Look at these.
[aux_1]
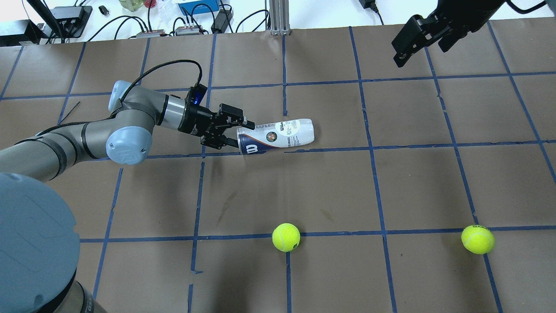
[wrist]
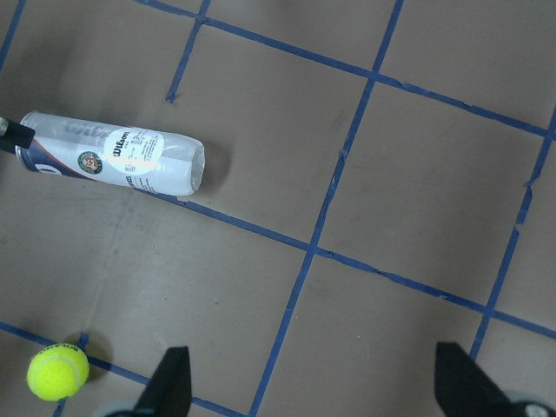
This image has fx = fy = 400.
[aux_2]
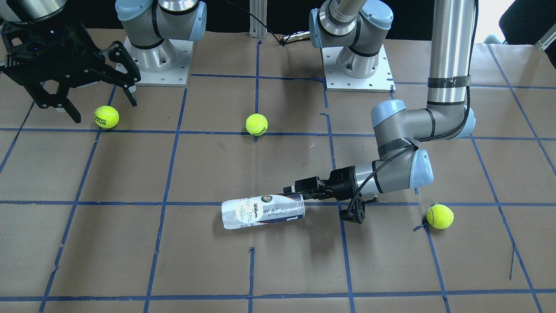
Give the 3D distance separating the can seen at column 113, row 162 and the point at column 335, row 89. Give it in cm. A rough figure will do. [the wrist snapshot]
29

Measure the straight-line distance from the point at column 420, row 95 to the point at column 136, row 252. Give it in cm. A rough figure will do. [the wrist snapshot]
43

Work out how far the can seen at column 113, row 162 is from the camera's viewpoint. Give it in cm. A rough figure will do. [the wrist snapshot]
46

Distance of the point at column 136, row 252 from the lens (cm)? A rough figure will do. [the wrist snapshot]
53

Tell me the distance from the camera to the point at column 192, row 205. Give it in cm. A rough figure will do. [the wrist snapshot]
53

